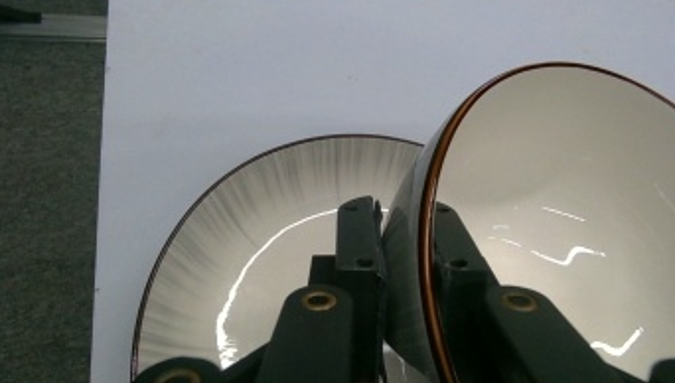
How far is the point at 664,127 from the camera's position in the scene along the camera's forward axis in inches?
3.99

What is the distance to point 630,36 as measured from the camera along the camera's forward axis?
0.383 m

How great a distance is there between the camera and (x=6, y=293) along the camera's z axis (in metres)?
0.783

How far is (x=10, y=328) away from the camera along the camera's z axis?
754mm

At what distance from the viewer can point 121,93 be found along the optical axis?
0.230m

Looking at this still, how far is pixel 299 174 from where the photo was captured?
0.638ft

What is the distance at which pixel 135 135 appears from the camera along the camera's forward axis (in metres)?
0.218

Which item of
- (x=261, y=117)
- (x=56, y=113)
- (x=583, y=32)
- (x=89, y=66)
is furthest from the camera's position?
(x=89, y=66)

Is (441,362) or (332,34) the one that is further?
(332,34)

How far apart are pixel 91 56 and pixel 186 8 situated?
3.410 ft

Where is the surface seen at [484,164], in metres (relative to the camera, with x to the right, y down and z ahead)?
(0.043, -0.008, 0.125)

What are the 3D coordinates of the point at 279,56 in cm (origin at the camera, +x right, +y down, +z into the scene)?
(-3.6, -8.3, 26.9)

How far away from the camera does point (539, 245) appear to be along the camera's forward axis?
0.463ft

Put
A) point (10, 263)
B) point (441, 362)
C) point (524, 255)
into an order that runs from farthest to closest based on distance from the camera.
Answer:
1. point (10, 263)
2. point (524, 255)
3. point (441, 362)

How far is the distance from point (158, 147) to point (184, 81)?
4.7 cm

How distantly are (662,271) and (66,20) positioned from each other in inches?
56.29

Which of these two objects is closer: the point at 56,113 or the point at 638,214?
the point at 638,214

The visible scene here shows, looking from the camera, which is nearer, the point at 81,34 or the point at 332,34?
the point at 332,34

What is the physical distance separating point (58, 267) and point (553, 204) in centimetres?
92.8

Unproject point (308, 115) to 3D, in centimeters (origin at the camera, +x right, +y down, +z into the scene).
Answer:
(-1.6, -4.3, 24.6)

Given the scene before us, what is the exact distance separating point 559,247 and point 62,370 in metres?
0.859

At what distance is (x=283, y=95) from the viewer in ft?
0.821

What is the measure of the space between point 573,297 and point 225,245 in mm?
129
